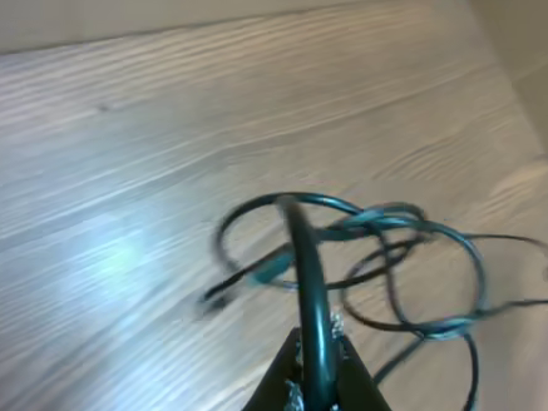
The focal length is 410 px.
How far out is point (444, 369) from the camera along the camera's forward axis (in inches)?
20.43

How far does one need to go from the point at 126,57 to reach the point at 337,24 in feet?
1.049

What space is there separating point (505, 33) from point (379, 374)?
697mm

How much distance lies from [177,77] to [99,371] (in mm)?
310

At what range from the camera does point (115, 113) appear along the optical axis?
437 millimetres

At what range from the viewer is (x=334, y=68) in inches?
22.97

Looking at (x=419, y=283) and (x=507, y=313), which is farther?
(x=507, y=313)

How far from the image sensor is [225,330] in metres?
0.420

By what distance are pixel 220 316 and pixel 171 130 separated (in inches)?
8.00

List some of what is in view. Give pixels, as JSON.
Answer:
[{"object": "knotted cables", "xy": [380, 218]}]

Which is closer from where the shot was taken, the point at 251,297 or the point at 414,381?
the point at 251,297

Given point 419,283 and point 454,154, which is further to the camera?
point 454,154

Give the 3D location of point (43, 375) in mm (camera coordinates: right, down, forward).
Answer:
(-185, 138, 353)

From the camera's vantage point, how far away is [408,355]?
501mm

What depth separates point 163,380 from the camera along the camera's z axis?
386 millimetres

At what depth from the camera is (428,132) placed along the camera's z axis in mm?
632

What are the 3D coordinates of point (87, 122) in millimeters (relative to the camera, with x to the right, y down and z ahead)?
(-181, -82, 423)

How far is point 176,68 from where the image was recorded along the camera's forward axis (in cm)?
47.9
